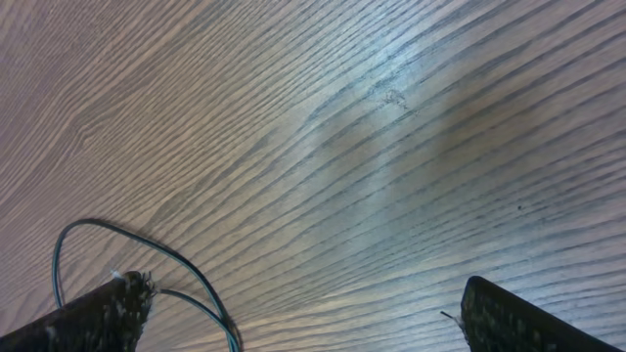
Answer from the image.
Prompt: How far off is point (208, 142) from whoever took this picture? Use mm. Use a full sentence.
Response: Relative to the camera, point (208, 142) sits at a depth of 227 millimetres.

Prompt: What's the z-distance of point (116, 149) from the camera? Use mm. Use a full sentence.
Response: Seen from the camera, point (116, 149) lies at a depth of 259 millimetres.

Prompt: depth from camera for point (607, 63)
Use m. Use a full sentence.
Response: Relative to the camera, point (607, 63) sits at a depth of 0.143 metres.

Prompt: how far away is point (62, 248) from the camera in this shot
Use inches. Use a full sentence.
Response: The distance between the lens and point (62, 248) is 12.7 inches.

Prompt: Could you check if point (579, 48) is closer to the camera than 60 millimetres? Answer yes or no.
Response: no

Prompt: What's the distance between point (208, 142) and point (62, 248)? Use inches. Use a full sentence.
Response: Taking depth into account, point (208, 142) and point (62, 248) are 9.0 inches apart.

